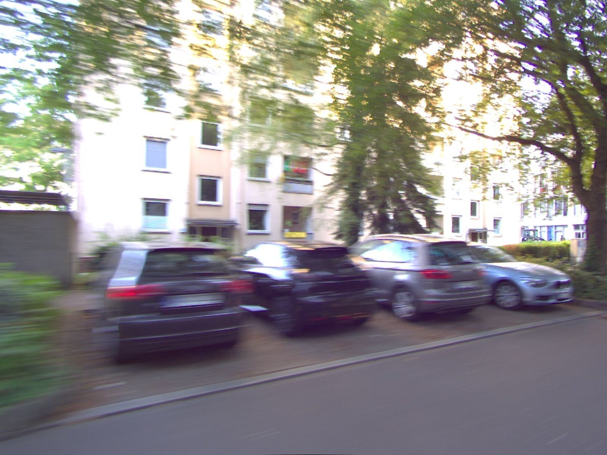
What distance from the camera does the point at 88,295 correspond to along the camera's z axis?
26.3 ft

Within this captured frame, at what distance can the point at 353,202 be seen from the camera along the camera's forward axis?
15.1m

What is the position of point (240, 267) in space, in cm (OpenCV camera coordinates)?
(-79, 48, 474)

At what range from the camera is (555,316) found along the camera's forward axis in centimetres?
722

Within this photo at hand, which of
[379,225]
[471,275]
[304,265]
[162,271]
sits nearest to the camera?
[162,271]

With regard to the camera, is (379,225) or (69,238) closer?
(69,238)

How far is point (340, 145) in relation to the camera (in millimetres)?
9733

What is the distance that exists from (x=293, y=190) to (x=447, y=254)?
597 inches

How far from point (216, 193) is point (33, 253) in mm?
11328

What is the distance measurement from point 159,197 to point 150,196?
1.25 ft

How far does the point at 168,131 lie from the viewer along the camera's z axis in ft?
25.3

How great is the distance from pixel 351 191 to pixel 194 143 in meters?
8.75

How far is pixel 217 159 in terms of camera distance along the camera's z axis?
1958 cm

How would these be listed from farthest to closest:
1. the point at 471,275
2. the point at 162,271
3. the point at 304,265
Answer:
the point at 471,275, the point at 304,265, the point at 162,271

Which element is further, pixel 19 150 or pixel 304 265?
pixel 19 150

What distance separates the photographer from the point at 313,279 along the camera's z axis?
5691 mm

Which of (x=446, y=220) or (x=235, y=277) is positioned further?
(x=446, y=220)

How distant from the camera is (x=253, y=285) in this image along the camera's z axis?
4.86m

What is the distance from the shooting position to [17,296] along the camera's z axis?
481 centimetres

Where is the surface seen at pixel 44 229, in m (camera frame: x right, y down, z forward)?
(-5.96, 0.04, 8.76)

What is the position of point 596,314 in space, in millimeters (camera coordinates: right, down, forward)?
(6068, 1723, 7579)

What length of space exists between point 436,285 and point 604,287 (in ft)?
16.9

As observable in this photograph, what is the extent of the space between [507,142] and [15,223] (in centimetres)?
1345
